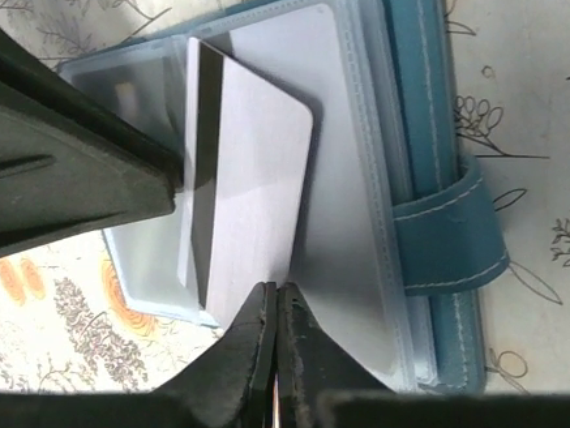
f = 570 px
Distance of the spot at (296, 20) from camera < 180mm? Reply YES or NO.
YES
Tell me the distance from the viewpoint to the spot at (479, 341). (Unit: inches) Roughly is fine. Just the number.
5
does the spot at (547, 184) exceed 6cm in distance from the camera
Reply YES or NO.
YES
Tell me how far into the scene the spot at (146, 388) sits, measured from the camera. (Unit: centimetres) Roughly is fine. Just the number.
27
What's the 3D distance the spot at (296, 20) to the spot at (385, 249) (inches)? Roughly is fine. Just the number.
2
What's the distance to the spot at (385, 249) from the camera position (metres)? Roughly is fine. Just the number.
0.13
